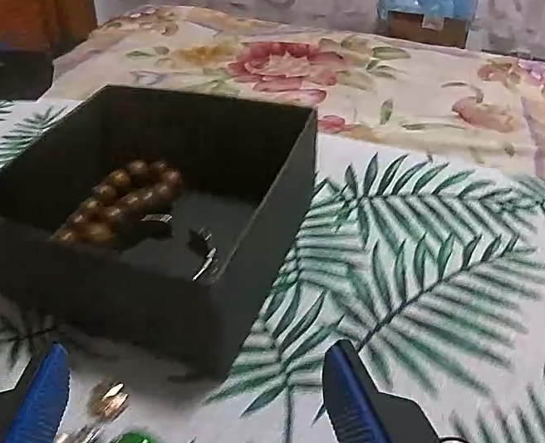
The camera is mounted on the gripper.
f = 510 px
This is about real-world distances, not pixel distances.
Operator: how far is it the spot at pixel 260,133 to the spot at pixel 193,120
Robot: It's about 3.9 centimeters.
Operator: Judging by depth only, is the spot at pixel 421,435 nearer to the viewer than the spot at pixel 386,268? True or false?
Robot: true
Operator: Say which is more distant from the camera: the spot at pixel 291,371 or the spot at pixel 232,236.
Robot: I'd go with the spot at pixel 232,236.
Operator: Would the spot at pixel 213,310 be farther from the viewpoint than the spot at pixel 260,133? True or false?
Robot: false
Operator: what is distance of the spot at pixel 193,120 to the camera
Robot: It's 27.5 centimeters away.
